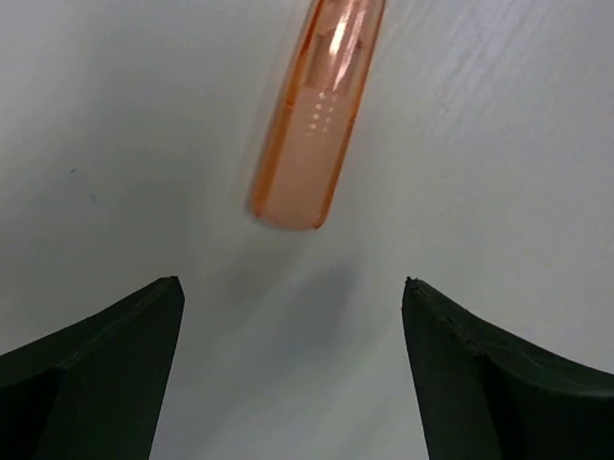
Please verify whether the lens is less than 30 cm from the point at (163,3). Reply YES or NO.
YES.
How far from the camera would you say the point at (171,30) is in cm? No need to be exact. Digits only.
15
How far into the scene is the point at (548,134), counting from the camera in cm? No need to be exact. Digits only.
18
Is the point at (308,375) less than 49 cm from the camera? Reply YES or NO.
YES.
